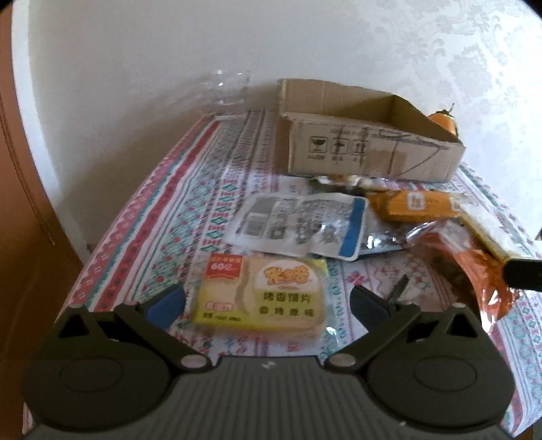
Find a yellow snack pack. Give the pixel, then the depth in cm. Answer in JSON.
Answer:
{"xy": [261, 298], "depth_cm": 14.7}

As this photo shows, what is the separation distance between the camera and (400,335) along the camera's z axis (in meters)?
0.07

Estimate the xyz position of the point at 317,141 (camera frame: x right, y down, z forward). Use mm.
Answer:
(53, -92, 257)

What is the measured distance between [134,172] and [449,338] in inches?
27.66

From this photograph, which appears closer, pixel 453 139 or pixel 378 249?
pixel 378 249

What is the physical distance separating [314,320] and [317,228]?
82mm

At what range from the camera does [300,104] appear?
452mm

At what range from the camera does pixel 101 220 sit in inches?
28.18

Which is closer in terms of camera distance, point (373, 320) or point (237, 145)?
point (373, 320)

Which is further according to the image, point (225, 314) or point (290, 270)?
point (290, 270)

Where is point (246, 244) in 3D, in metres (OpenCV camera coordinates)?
(-0.018, 0.014, 0.207)

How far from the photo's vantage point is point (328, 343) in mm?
143

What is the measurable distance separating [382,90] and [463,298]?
1.472ft

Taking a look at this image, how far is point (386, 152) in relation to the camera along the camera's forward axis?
0.26 metres

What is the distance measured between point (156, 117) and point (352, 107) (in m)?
0.43

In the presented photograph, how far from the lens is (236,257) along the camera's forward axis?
17.0 centimetres

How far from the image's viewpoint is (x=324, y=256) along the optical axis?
0.20 metres

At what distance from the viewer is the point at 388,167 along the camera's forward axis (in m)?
0.28
